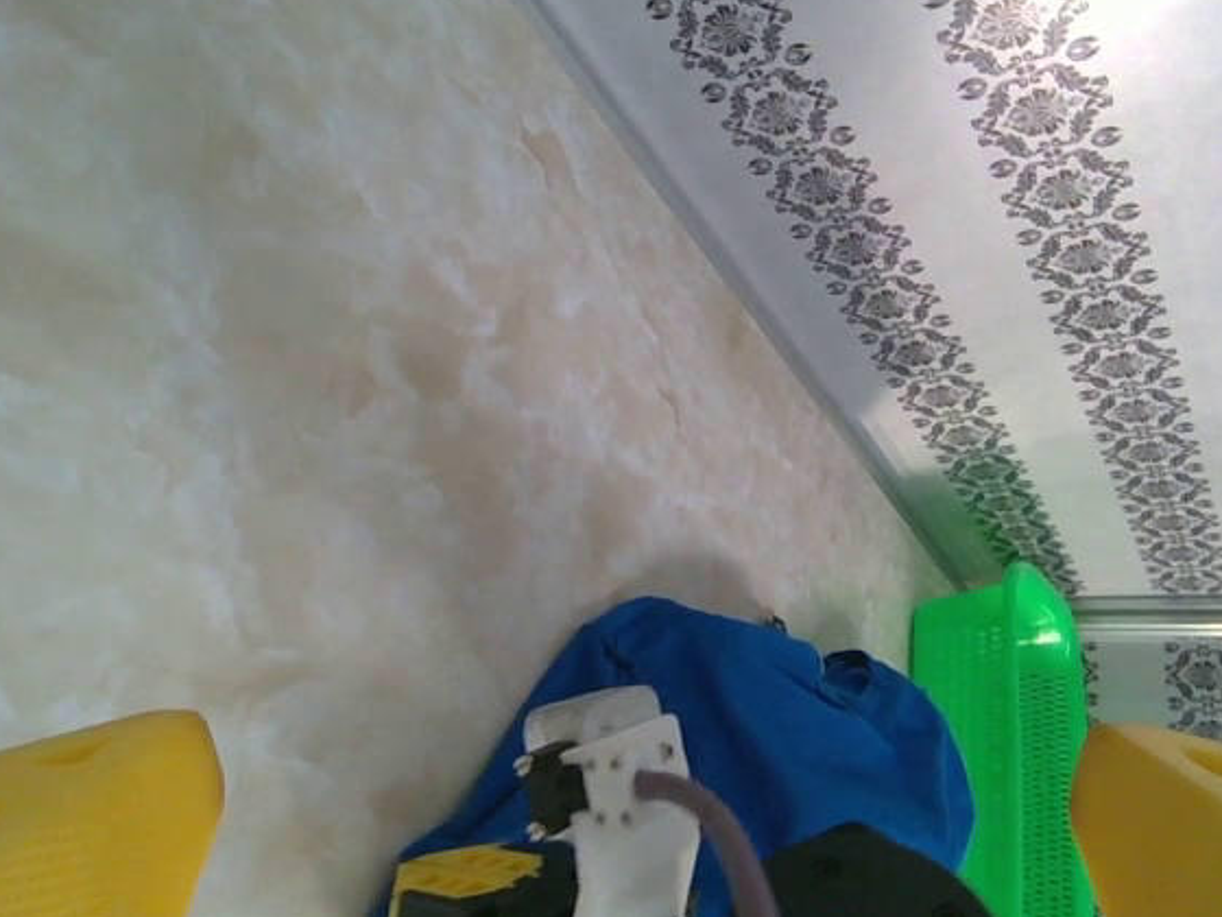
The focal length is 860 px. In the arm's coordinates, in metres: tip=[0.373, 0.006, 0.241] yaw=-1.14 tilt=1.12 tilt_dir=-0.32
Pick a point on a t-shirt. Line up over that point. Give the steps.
T-shirt: pixel (828, 715)
Spot straight below the gripper: left of the image
Error right in the image ≈ 0.386 m
Error up in the image ≈ -0.011 m
Image right, in the arm's axes = (cos(yaw), sin(yaw)) = (cos(-1.14), sin(-1.14)) = (0.418, -0.909)
Image up, in the arm's axes = (-sin(yaw), cos(yaw)) = (0.909, 0.418)
Move = error right · image right + error up · image up = 0.386 · (0.418, -0.909) + (-0.011) · (0.909, 0.418) = (0.151, -0.355) m
New position = tip + move = (0.373, 0.006) + (0.151, -0.355) = (0.524, -0.349) m
Length of the move = √(0.151² + (-0.355)²) = 0.386 m
Lined up already (within 0.02 m)? 0.386 ≥ 0.02, so no
